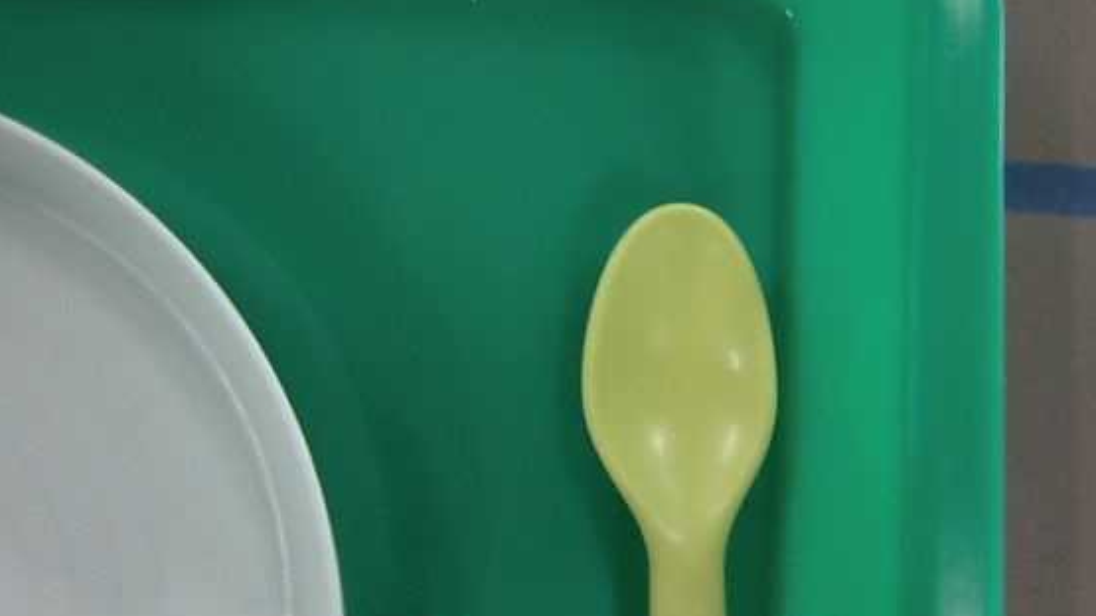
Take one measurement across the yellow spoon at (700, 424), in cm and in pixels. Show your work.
Physical size ~ 3.3 cm
Endpoints: (587, 424), (773, 424)
Size in the image = 773 - 587 = 186 px
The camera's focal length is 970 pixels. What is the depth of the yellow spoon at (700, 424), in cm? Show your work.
Depth = focal length * physical size / size in the image = 970 * 3.3 / 186 = 17.2 cm
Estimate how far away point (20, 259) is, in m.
0.170
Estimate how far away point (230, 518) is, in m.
0.166
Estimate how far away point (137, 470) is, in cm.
16.7
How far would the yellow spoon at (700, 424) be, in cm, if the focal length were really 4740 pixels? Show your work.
Depth = focal length * physical size / size in the image = 4740 * 3.3 / 186 = 84.1 cm
